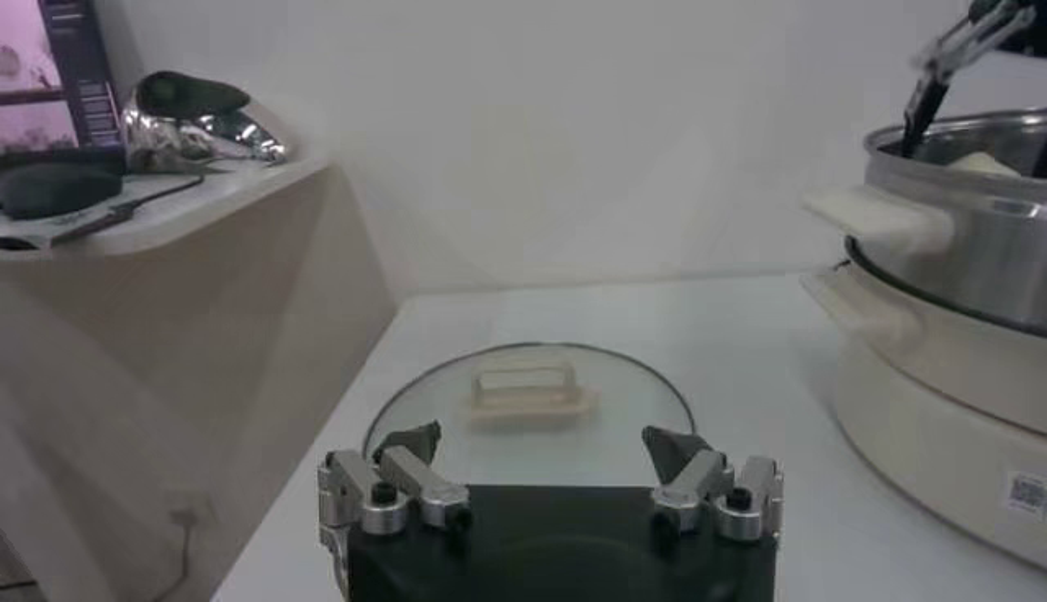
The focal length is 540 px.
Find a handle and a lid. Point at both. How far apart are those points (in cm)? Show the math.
Handle: at (880, 218), depth ≈ 30.0 cm
Lid: at (543, 411), depth ≈ 44.4 cm
Difference across the image ≈ 23.0 cm
Depth difference = 44.4 − 30.0 = 14.4 cm
Distance = √(difference across the image² + depth difference²) = √(23.0² + 14.4²) = 27.1 cm
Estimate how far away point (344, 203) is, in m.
0.736
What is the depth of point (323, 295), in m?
0.799
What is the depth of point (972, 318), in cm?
28.1
